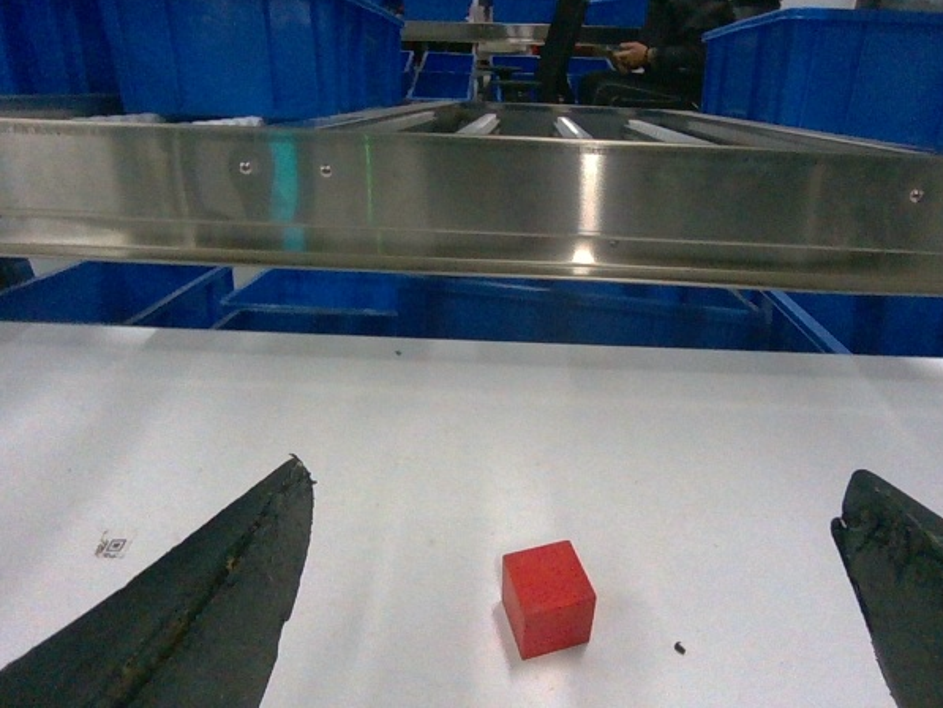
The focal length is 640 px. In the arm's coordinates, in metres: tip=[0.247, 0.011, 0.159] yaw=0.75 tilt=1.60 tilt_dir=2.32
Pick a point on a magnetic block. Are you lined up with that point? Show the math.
Magnetic block: pixel (550, 598)
Going straight down, the gripper lands: below the picture
Gap right in the picture ~ 0.009 m
Gap up in the picture ~ 0.119 m
Picture right, in the arm's axes = (cos(yaw), sin(yaw)) = (cos(0.75), sin(0.75)) = (0.732, 0.682)
Picture up, in the arm's axes = (-sin(yaw), cos(yaw)) = (-0.682, 0.732)
Move = gap right * picture right + gap up * picture up = 0.009 * (0.732, 0.682) + 0.119 * (-0.682, 0.732) = (-0.075, 0.093) m
Target = tip + move = (0.247, 0.011) + (-0.075, 0.093) = (0.172, 0.104) m
Length of the move = sqrt((-0.075)**2 + 0.093**2) = 0.119 m
Lined up (within 0.02 m)? 0.119 >= 0.02, so no
